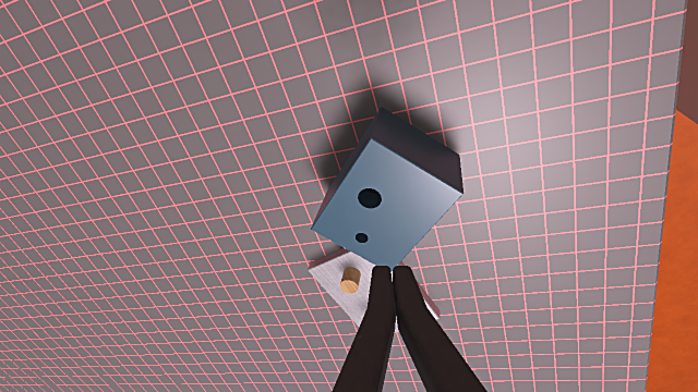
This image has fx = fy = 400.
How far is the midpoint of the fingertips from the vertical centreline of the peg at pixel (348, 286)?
11.7 centimeters.

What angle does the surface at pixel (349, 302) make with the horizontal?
0 deg.

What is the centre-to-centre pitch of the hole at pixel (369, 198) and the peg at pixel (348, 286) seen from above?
9.1 centimeters.

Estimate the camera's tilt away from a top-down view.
34 deg.

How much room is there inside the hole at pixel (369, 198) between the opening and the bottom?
1.6 centimeters.

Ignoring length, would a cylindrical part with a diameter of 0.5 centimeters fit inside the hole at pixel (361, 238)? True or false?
True.

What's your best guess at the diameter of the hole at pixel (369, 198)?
1.3 centimeters.

